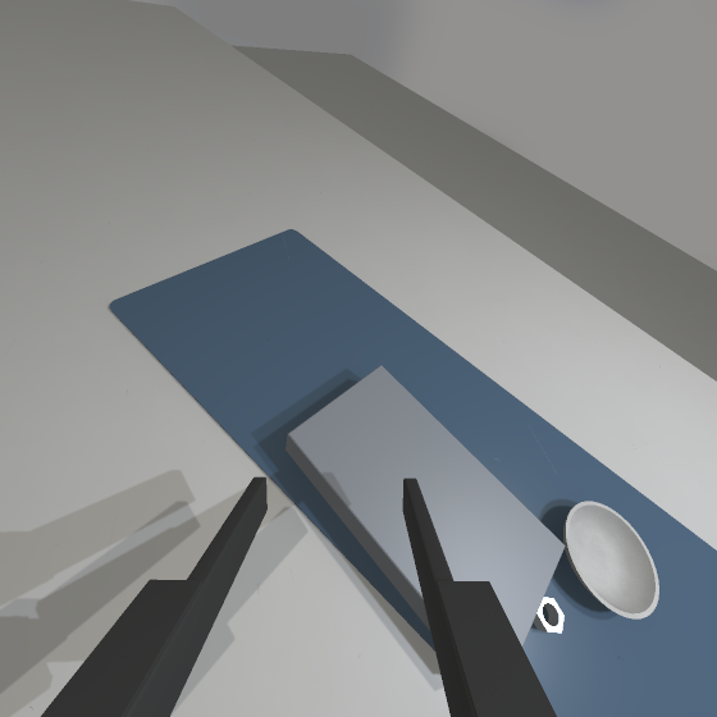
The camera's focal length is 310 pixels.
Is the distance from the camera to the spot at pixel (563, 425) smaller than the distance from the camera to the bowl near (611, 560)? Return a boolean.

false

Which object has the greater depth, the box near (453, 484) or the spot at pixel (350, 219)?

the spot at pixel (350, 219)

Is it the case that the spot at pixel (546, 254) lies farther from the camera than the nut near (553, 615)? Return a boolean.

true

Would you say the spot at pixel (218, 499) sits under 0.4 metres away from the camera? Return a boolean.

true

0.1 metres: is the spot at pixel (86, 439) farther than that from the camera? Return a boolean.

true

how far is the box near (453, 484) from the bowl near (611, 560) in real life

0.162 metres

